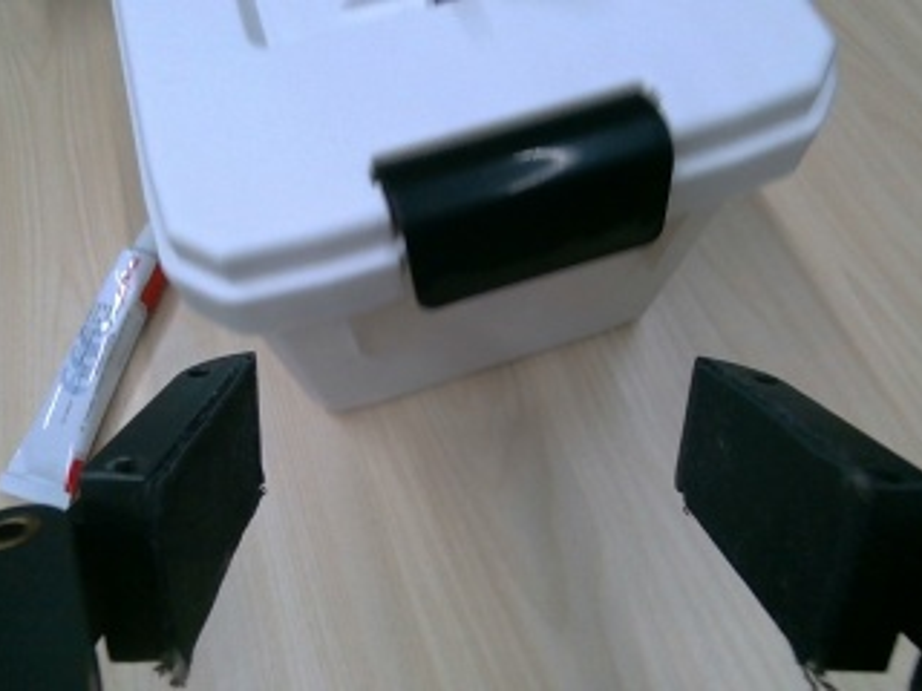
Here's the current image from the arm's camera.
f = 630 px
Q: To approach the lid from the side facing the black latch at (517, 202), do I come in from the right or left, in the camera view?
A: right
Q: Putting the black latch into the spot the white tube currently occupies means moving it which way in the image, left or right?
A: left
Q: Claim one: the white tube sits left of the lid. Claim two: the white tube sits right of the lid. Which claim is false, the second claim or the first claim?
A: the second claim
